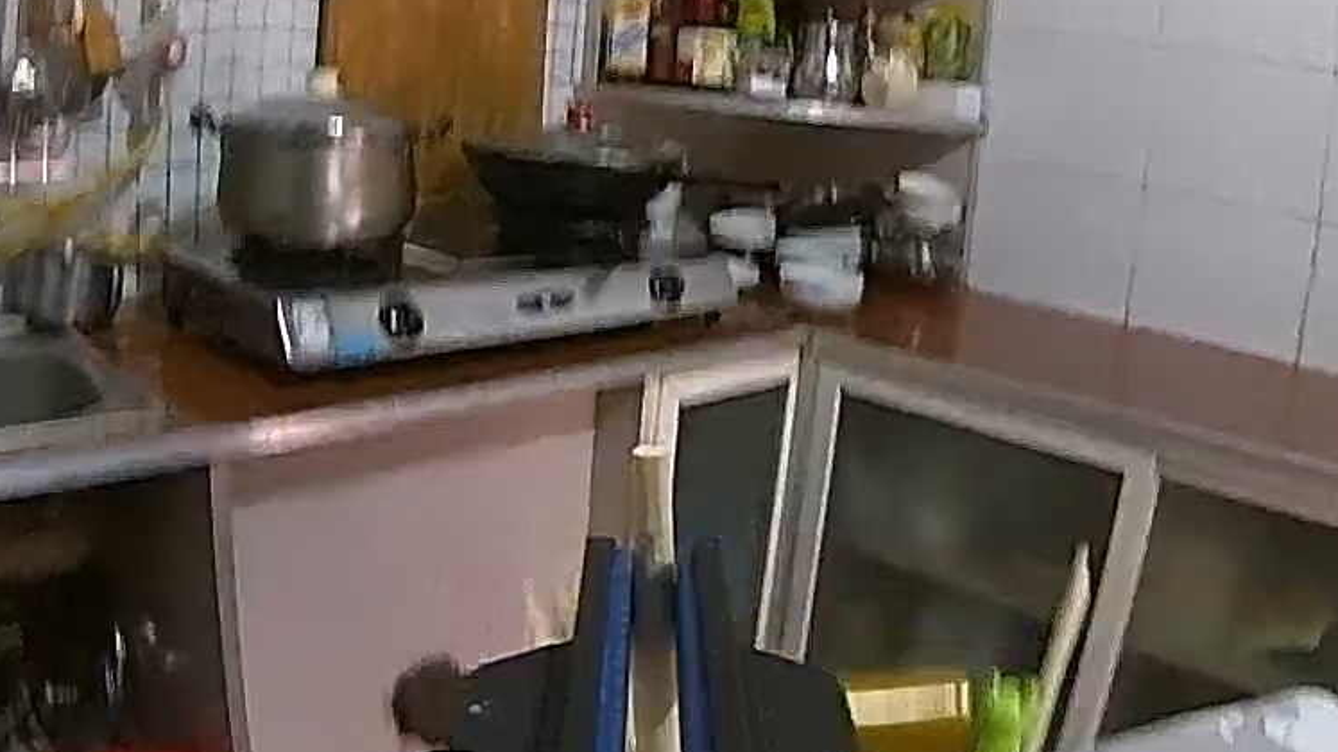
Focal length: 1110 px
how wide the pot seen at [316, 174] is? (in feet)
Answer:
approx. 0.8 ft
